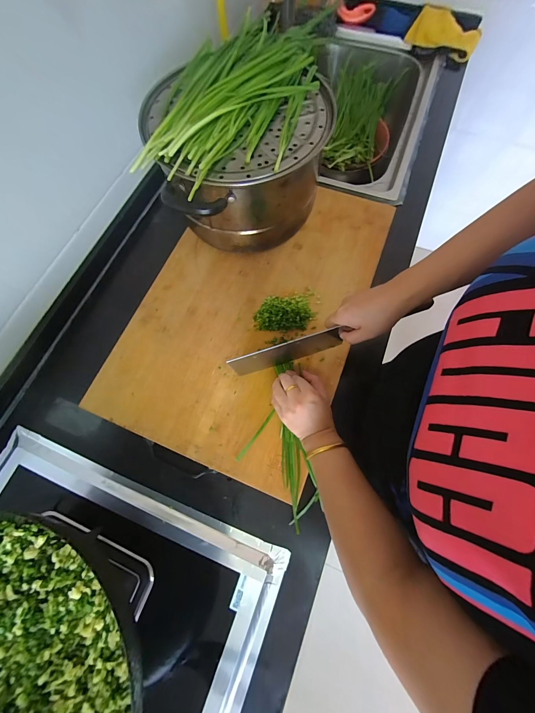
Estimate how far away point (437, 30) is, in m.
0.700
